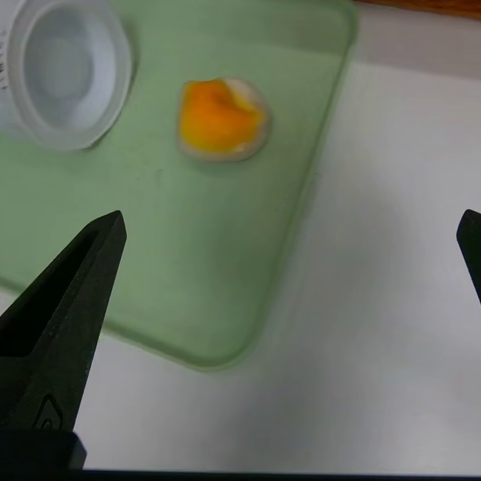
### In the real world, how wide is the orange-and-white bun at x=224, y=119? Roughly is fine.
Approximately 0.06 meters.

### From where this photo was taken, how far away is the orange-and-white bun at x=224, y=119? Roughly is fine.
Approximately 0.26 meters.

